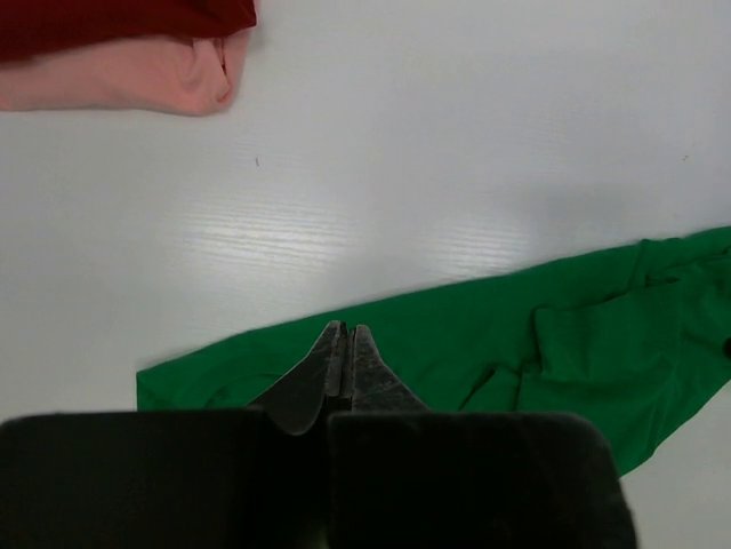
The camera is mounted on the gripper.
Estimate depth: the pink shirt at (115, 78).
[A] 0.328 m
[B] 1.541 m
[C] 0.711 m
A
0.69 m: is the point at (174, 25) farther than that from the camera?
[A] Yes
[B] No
B
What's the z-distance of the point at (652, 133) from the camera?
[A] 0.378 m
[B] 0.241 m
A
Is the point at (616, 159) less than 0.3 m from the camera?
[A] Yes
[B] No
B
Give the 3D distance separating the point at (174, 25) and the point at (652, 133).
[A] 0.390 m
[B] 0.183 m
A
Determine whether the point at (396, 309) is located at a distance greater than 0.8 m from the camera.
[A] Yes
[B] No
B
